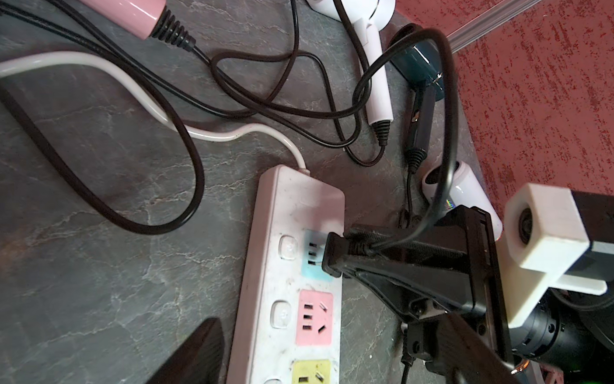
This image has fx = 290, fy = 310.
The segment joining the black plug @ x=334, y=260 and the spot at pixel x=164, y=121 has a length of 0.143 meters.
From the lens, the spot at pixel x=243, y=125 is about 0.261 meters away.
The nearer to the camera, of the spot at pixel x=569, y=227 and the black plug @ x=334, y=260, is the spot at pixel x=569, y=227.
